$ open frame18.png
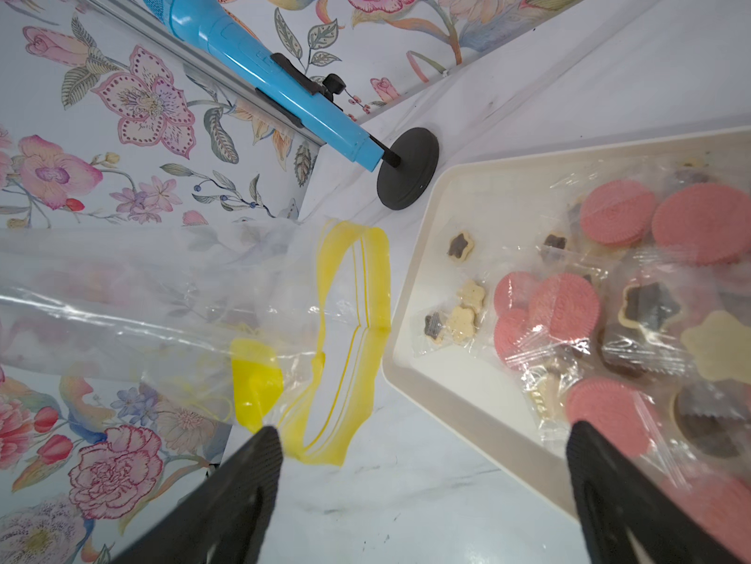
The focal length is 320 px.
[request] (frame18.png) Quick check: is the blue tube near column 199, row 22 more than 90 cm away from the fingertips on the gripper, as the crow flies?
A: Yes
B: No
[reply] B
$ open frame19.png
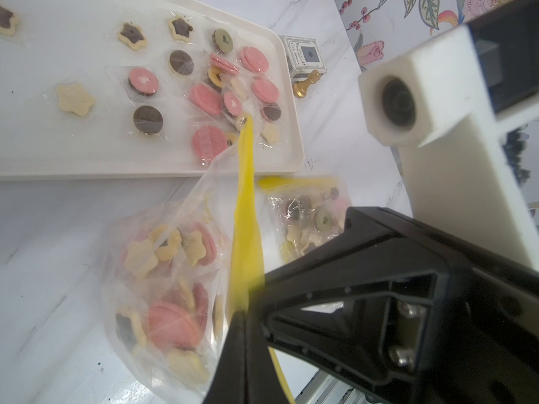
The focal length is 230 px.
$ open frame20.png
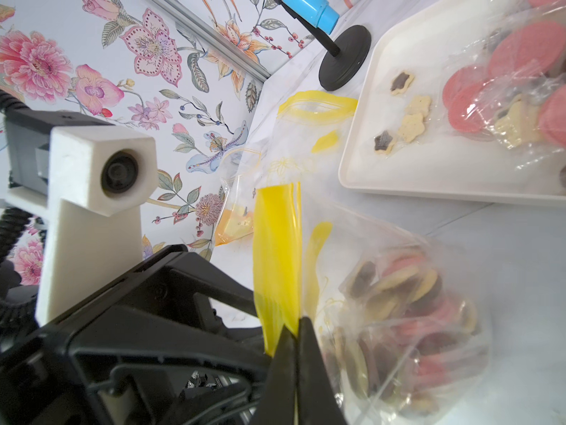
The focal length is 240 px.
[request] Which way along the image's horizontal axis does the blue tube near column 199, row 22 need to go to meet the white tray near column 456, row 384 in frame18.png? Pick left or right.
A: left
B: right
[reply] B
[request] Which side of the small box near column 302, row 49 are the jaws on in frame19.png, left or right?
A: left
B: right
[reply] A
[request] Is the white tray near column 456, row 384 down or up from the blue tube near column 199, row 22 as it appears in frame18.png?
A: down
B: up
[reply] A
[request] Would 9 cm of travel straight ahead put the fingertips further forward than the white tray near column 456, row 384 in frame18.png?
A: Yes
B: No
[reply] B
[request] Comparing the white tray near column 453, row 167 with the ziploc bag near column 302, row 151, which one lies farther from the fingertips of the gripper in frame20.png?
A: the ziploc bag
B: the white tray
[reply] A
